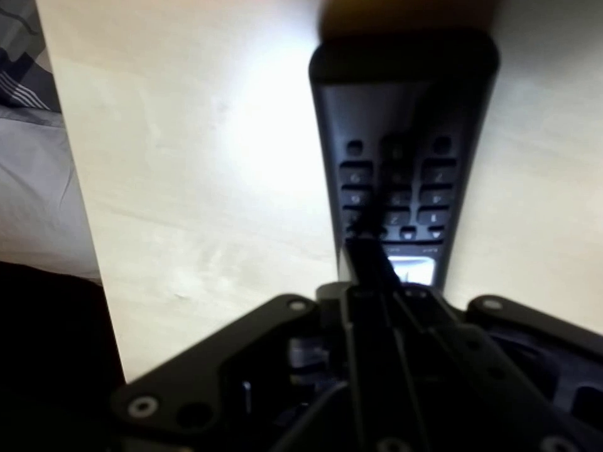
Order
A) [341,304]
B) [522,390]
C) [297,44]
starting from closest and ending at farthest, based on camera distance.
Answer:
[522,390] < [341,304] < [297,44]

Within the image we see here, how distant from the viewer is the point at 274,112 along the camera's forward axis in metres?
0.167

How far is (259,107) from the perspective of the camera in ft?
0.544

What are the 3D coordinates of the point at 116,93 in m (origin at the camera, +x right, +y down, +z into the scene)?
(-0.069, -0.050, 0.169)

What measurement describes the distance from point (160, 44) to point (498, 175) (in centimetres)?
13.0

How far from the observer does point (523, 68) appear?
0.144 metres

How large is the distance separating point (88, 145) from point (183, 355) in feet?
0.425

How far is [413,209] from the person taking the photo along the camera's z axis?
15.9 centimetres

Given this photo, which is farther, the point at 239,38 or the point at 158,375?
the point at 239,38

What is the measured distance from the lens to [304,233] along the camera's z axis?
0.217 meters

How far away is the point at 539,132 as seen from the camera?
6.30 inches

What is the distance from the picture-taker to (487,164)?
17.3cm

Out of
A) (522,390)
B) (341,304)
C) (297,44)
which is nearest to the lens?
(522,390)

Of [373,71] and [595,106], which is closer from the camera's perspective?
[373,71]

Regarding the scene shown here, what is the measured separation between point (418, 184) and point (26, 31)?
0.630 m

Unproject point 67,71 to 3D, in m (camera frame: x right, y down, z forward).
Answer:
(-0.086, -0.057, 0.164)

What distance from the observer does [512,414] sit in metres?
0.077

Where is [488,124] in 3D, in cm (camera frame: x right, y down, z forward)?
(6.3, -3.4, 16.0)

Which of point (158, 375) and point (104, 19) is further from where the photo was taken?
point (104, 19)

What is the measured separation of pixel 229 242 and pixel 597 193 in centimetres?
15.6

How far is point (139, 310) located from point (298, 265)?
0.424 feet

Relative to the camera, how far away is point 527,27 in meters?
0.134

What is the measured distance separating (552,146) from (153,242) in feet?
0.606
